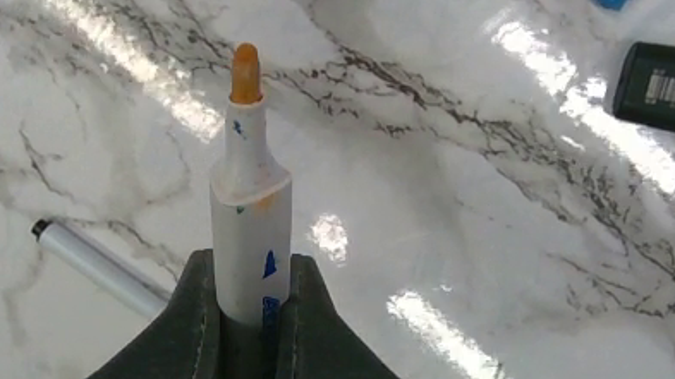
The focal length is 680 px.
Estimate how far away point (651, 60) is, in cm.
19.7
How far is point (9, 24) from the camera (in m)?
0.249
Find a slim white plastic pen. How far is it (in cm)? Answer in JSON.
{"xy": [248, 182], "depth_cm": 9.9}
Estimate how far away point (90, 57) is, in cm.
24.5
